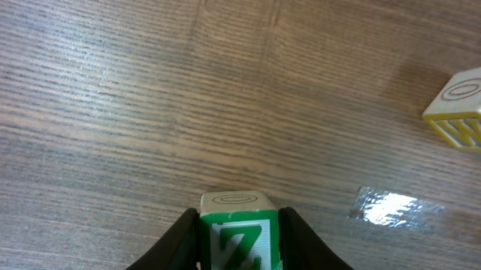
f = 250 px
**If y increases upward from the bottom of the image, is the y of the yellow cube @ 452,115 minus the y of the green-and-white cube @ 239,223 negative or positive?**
Positive.

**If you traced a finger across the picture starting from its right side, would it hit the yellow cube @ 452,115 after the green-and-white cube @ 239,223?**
No.

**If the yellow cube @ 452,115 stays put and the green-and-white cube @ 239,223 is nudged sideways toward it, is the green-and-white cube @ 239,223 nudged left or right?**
Right.

